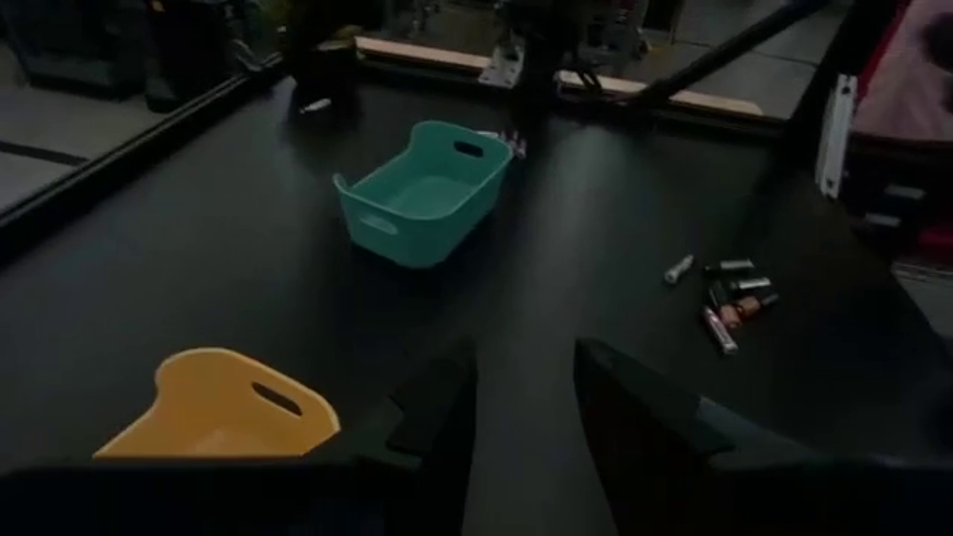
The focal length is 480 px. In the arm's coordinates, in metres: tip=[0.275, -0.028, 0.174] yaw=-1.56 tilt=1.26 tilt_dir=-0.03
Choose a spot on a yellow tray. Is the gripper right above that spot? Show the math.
Yellow tray: at (216, 405)
Spot straight below the gripper: below the picture
Offset right in the picture ≈ -0.131 m
Offset up in the picture ≈ 0.084 m
Picture right, in the arm's axes = (cos(yaw), sin(yaw)) = (cos(-1.56), sin(-1.56)) = (0.011, -1.000)
Picture up, in the arm's axes = (-sin(yaw), cos(yaw)) = (1.000, 0.011)
Move = offset right · picture right + offset up · picture up = -0.131 · (0.011, -1.000) + 0.084 · (1.000, 0.011) = (0.083, 0.132) m
Target = tip + move = (0.275, -0.028) + (0.083, 0.132) = (0.358, 0.104) m
Length of the move = √(0.083² + 0.132²) = 0.156 m
Lined up (within 0.02 m)? 0.156 ≥ 0.02, so no
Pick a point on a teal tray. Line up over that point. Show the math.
Teal tray: at (425, 194)
Spot straight below the gripper: below the picture
Offset right in the picture ≈ -0.043 m
Offset up in the picture ≈ 0.341 m
Picture right, in the arm's axes = (cos(yaw), sin(yaw)) = (cos(-1.56), sin(-1.56)) = (0.011, -1.000)
Picture up, in the arm's axes = (-sin(yaw), cos(yaw)) = (1.000, 0.011)
Move = offset right · picture right + offset up · picture up = -0.043 · (0.011, -1.000) + 0.341 · (1.000, 0.011) = (0.341, 0.047) m
Target = tip + move = (0.275, -0.028) + (0.341, 0.047) = (0.616, 0.019) m
Length of the move = √(0.341² + 0.047²) = 0.344 m
Already lined up (within 0.02 m)? 0.344 ≥ 0.02, so no
